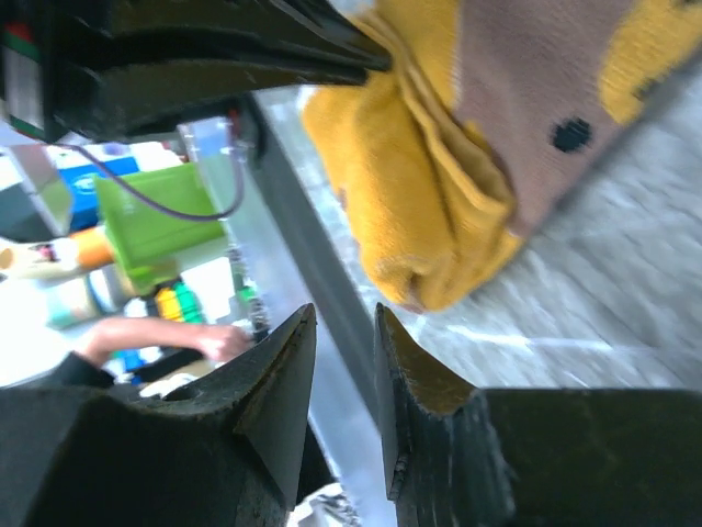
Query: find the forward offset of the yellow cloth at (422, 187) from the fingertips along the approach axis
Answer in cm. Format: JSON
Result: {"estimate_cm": 4.5}
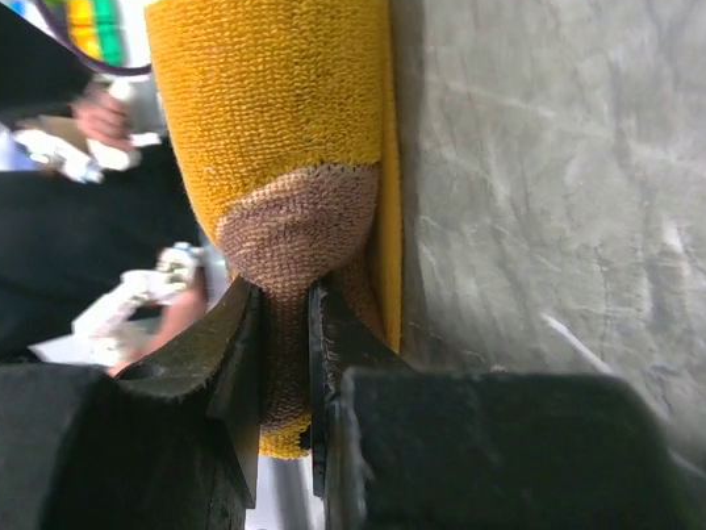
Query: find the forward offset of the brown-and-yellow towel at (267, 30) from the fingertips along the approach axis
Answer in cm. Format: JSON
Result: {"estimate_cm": 1.3}
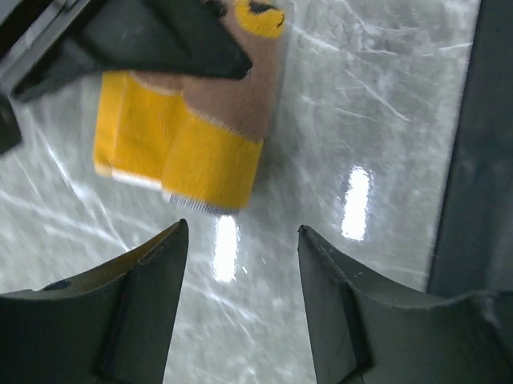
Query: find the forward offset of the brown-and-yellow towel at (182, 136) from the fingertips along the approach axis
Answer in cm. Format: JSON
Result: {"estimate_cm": 6.5}
